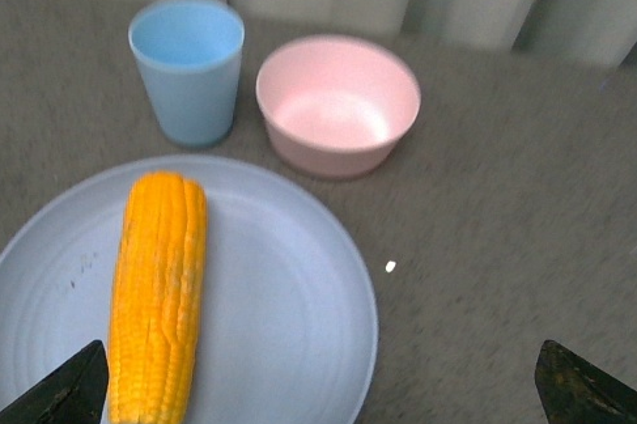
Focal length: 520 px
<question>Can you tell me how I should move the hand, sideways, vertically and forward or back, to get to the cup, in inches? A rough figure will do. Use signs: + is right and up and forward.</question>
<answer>(-3, 0, 13)</answer>
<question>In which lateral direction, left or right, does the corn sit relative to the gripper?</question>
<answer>left</answer>
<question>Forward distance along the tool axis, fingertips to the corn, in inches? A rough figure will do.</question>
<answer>6</answer>
